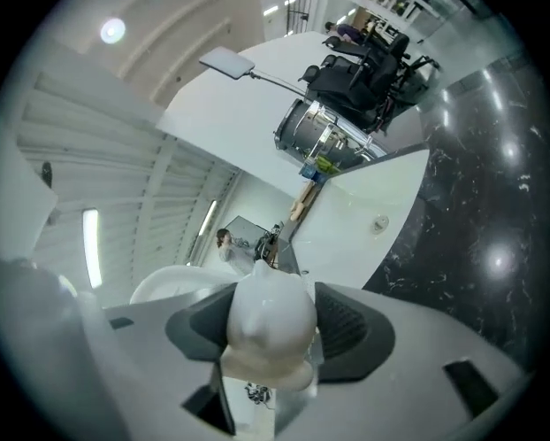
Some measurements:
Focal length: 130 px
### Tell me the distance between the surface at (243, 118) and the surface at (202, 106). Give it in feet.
2.2 ft

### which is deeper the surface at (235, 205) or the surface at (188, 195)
the surface at (235, 205)

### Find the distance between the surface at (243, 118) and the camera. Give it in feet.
4.3 ft

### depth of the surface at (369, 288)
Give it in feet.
0.4 ft

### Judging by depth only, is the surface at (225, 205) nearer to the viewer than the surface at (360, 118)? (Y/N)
N

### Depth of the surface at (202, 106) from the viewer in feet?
4.3 ft

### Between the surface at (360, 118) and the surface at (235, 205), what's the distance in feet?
14.4 ft

